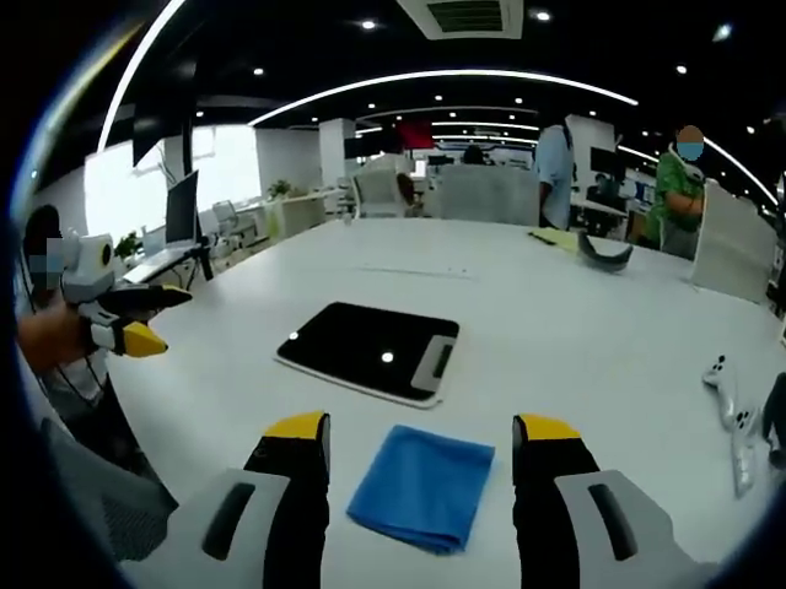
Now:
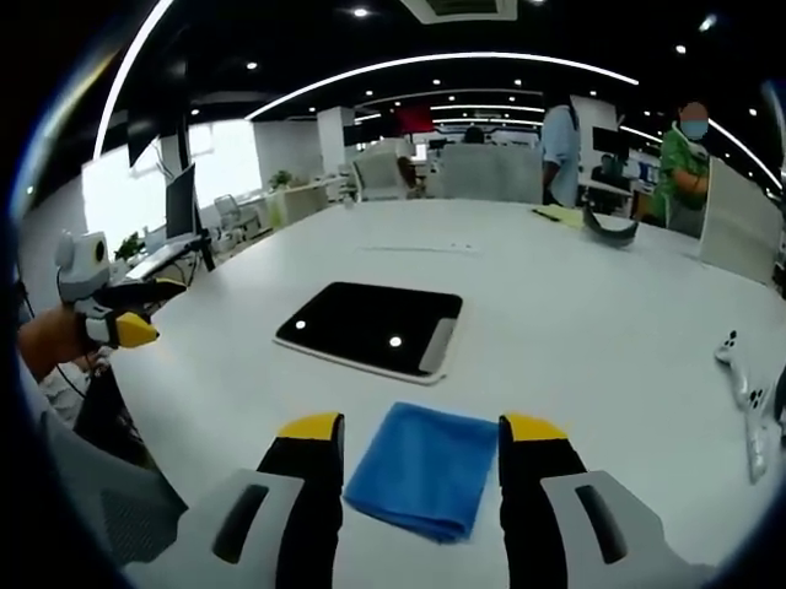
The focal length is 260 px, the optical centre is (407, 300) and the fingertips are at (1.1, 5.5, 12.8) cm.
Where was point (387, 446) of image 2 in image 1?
[387, 466]
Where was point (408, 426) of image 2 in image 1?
[407, 448]
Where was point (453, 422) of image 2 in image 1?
[450, 445]
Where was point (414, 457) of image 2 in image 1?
[413, 476]
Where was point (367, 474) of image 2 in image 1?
[369, 492]
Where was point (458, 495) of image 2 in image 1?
[455, 511]
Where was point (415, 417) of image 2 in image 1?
[414, 440]
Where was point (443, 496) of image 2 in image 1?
[441, 512]
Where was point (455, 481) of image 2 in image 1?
[451, 499]
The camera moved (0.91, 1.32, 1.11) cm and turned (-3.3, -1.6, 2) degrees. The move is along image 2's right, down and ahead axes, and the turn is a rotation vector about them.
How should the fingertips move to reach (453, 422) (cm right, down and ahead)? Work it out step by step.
Same point in image 1: (450, 445)
Lens distortion: too large to triangulate
Depth ≈ 18.5 cm
Right of the camera ≈ 3.6 cm
Down from the camera ≈ 9.5 cm
Offset = (right, down, depth) - fingertips = (3.6, 9.5, 18.5) - (1.1, 5.5, 12.8) = (2.5, 4.0, 5.7) cm
If I closed now, would that point be between the fingertips? no
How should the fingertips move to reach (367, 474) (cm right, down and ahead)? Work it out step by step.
Same point in image 1: (369, 492)
Lens distortion: large, but it has little effect on this depth
Corrected for the turn = (369, 492) rotated by (3.3, 1.6, -2) degrees = (384, 470)
Parallax in x = 384 - 367 = 17 px
Pixels from centre = 384 - 407 = -23 px
Depth = (focal length * move right - pixels from centre * move ahead) / parallax = (260 * 0.91 - (-23) * 1.11) / 17 = (236.6 - (-25.53)) / 17 = 262.13 / 17 = 15.4 cm
Right of the camera ≈ -2.8 cm
Down from the camera ≈ 12.4 cm
Offset = (right, down, depth) - fingertips = (-2.8, 12.4, 15.4) - (1.1, 5.5, 12.8) = (-3.9, 6.9, 2.6) cm
If I closed now, would that point be between the fingertips? no
